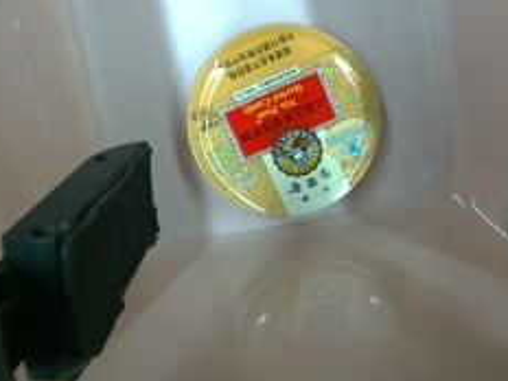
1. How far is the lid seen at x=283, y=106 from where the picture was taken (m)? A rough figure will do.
0.17 metres.
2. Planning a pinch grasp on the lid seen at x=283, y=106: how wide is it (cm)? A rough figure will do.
7 centimetres.
